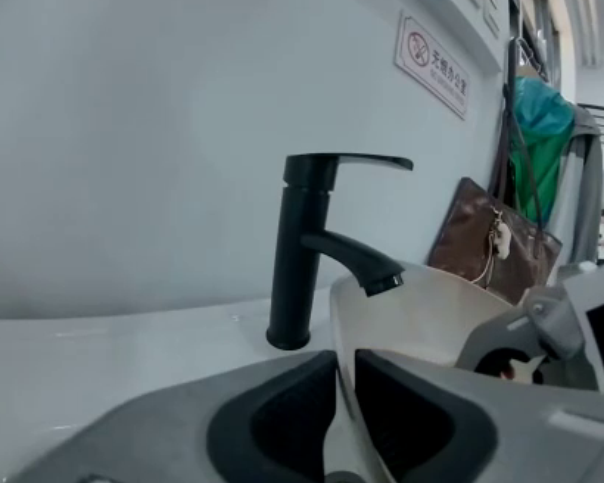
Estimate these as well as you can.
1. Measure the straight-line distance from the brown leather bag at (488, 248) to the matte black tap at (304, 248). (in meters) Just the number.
0.444
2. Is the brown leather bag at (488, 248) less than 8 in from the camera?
nope
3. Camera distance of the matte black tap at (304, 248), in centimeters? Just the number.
17.1
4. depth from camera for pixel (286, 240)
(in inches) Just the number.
6.9
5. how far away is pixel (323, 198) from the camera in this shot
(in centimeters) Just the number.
16.3
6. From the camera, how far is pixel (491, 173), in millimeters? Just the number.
433
